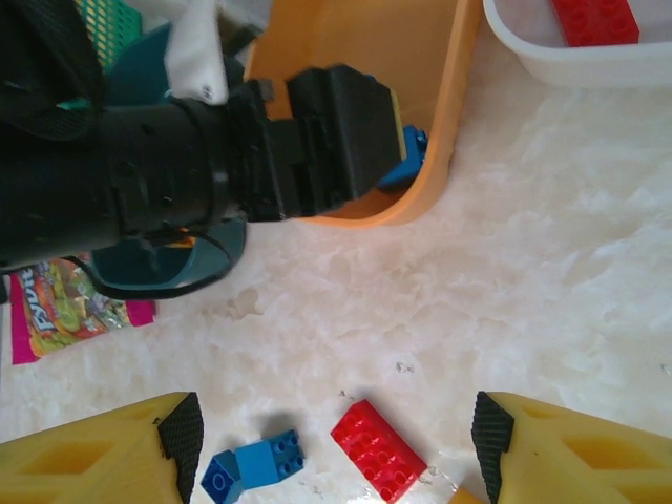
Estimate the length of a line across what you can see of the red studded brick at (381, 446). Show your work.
Physical size ≈ 3.6 cm
Edges: (358, 468), (396, 433)
Size in pixels = √((396 − 358)² + (468 − 433)²) = 52 px
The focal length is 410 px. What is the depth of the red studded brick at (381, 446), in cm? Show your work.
Depth = focal length × physical size ÷ size in pixels = 410 × 3.6 ÷ 52 = 28.4 cm
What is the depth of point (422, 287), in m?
0.296
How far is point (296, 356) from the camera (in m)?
0.347
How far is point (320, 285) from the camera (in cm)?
34.1
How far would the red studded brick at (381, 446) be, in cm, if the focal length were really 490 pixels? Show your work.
Depth = focal length × physical size ÷ size in pixels = 490 × 3.6 ÷ 52 = 33.9 cm
